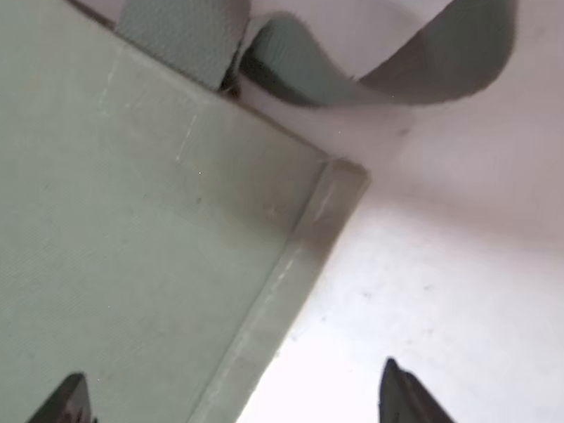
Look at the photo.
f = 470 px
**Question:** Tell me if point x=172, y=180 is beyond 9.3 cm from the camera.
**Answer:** Yes.

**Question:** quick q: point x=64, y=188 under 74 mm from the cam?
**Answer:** No.

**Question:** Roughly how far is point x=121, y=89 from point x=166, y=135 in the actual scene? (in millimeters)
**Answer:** 22 mm.

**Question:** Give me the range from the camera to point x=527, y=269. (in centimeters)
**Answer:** 16.9 cm.

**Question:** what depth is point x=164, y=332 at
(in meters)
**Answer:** 0.181 m.

